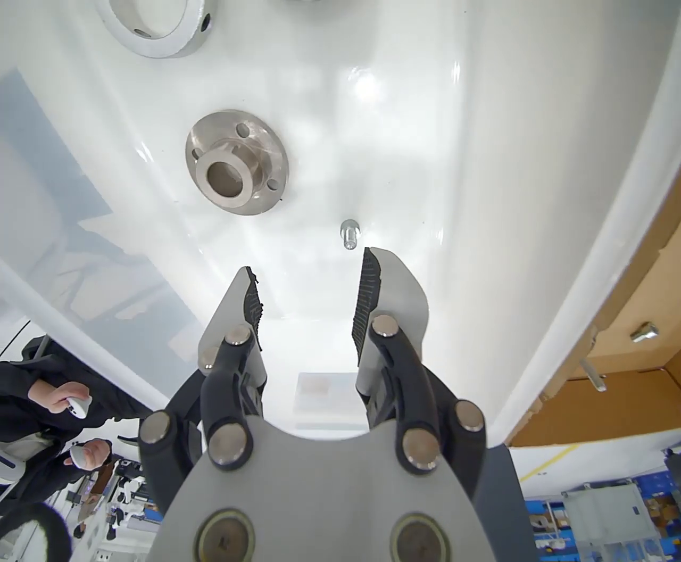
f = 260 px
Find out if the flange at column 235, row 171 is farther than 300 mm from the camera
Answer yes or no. no
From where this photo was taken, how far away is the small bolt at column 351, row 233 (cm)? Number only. 15.4
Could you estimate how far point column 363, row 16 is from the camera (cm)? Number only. 9.6
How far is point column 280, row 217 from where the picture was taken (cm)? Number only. 16.4
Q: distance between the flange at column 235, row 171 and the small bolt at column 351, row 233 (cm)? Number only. 7.1
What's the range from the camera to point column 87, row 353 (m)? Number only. 0.113
